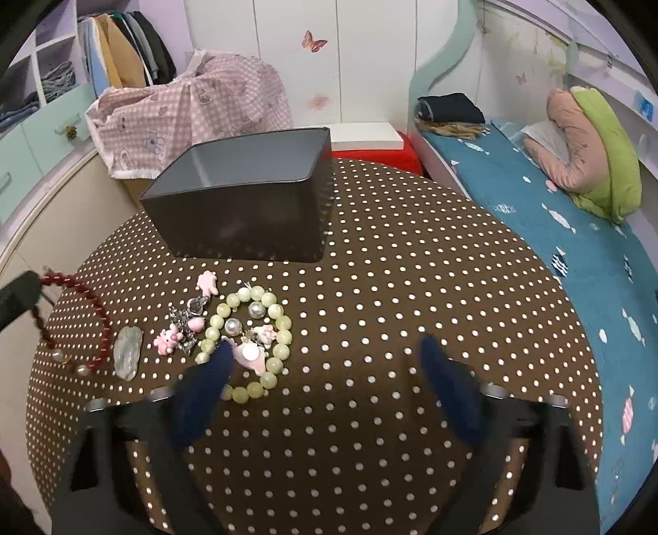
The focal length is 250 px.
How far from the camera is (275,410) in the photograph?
12.3cm

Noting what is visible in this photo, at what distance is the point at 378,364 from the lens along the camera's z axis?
0.135 metres

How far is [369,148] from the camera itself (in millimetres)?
1066

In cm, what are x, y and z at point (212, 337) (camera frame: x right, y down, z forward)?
(-7.1, 4.0, 14.8)

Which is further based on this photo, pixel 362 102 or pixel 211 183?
pixel 362 102

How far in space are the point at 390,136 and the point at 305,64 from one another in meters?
0.590

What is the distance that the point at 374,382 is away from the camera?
12.9 centimetres

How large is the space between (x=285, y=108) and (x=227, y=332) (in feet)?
3.949

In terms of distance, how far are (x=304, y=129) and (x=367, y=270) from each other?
134mm

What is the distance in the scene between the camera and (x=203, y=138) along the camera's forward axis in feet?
1.857

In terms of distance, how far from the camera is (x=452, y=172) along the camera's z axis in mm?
832

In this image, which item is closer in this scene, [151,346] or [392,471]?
[392,471]

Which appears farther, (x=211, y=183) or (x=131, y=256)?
(x=131, y=256)

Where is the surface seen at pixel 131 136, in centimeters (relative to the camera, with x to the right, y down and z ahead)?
(-61.2, -44.0, 54.7)

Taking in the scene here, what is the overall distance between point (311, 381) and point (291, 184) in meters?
0.110

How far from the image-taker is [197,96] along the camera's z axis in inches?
19.81

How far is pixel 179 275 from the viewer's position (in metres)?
0.192
